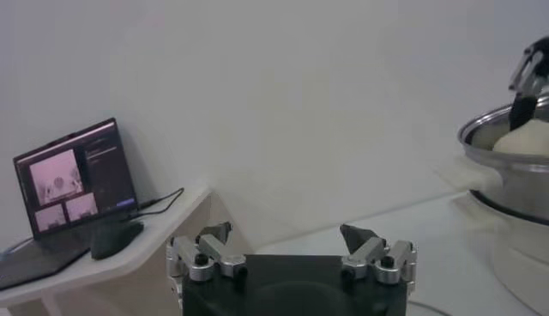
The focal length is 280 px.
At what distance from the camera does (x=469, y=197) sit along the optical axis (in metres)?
0.383

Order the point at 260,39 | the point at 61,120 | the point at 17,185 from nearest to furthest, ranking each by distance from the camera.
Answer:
the point at 260,39, the point at 61,120, the point at 17,185

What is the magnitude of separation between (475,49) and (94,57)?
2.896ft

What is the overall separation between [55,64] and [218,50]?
0.438 meters

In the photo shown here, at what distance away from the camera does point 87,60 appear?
27.73 inches

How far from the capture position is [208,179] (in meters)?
0.740

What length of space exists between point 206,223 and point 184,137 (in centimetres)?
24.1

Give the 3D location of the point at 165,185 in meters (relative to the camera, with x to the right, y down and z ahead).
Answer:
(-0.299, 0.069, 0.761)

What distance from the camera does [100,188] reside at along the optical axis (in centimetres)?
73.6

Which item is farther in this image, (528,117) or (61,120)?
(61,120)

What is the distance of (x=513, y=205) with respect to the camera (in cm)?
30.7

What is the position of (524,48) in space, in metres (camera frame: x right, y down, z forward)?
(0.514, -0.228, 0.578)

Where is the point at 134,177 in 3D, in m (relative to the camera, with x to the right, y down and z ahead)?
(-0.387, 0.049, 0.769)

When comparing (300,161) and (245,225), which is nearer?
(300,161)

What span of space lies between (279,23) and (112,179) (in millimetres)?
566

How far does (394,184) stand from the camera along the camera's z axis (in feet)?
2.226

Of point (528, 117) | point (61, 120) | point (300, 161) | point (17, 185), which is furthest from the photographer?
point (17, 185)

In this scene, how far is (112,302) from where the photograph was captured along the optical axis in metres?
0.881

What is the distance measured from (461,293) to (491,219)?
0.482ft

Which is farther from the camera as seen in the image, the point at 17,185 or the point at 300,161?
the point at 17,185

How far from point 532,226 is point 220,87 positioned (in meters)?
0.607

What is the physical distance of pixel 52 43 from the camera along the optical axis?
70.5 cm

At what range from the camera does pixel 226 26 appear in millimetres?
641
